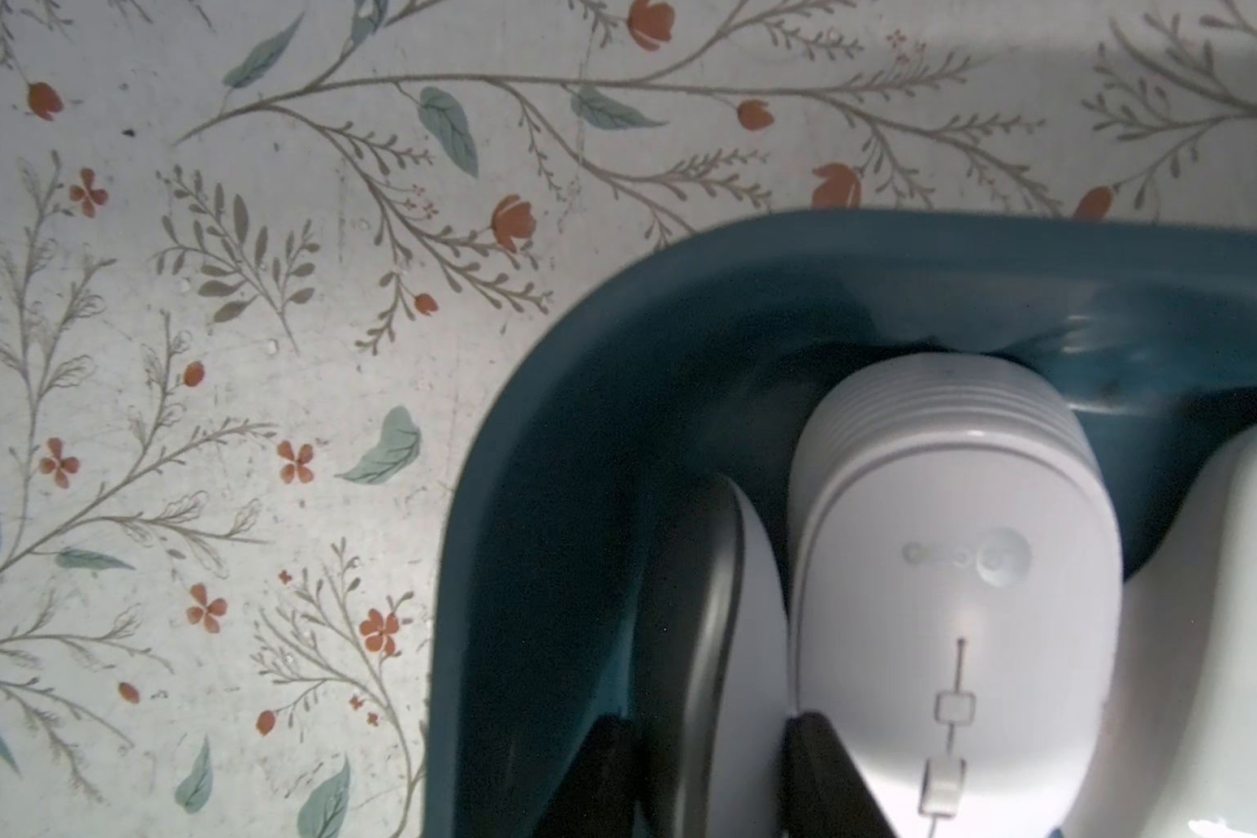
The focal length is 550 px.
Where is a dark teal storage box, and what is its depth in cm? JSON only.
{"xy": [513, 468], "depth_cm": 7.0}
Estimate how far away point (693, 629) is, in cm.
8.1
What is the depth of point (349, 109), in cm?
13.8
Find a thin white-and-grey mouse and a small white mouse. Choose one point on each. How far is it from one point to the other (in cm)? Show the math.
Thin white-and-grey mouse: pixel (717, 620), depth ≈ 8.0 cm
Small white mouse: pixel (952, 603), depth ≈ 9.3 cm
Offset in the image plane ≈ 4.0 cm
Depth offset = 9.3 - 8.0 = 1.3 cm
Distance = sqrt(offset in the image plane^2 + depth offset^2) = sqrt(4.0^2 + 1.3^2) = 4.2 cm
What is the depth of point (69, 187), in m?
0.154
